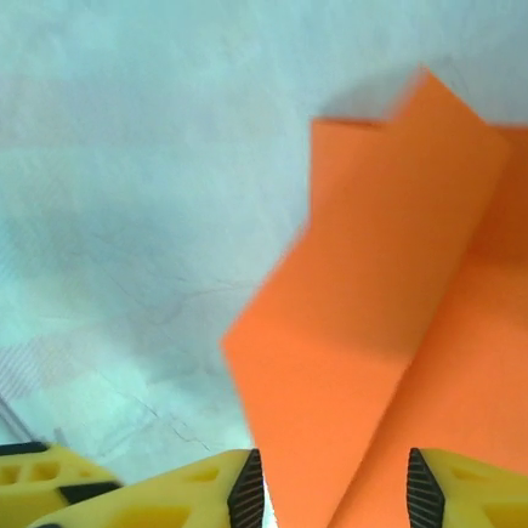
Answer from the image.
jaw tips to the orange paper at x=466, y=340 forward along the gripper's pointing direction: 1.6 inches
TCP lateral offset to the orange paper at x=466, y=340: right by 1.4 inches
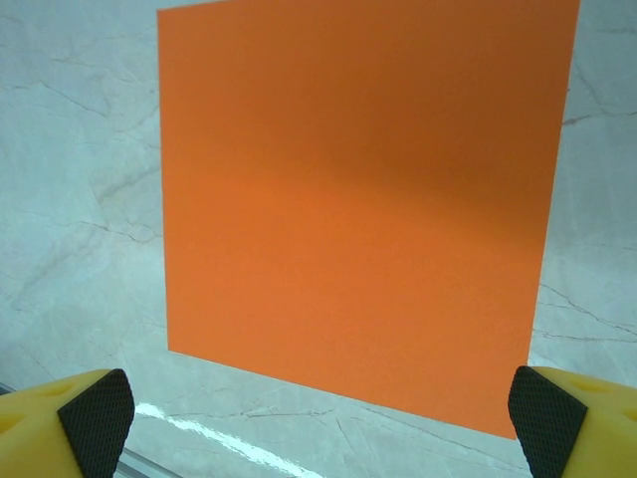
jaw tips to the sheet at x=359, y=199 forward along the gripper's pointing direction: 3.9 inches
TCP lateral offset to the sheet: right by 0.7 inches
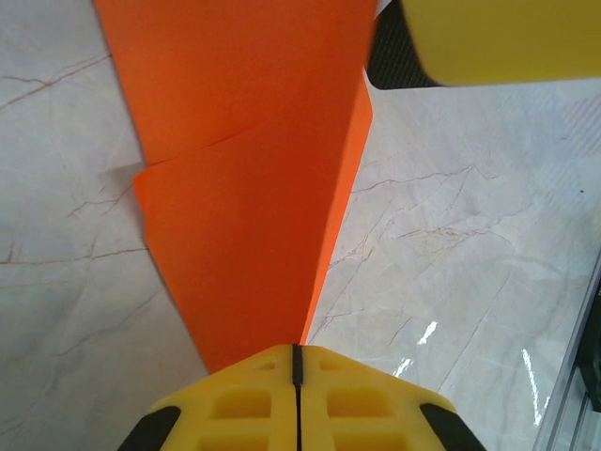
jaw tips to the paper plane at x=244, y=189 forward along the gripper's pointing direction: 1.1 inches
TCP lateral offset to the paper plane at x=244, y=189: left by 0.6 inches
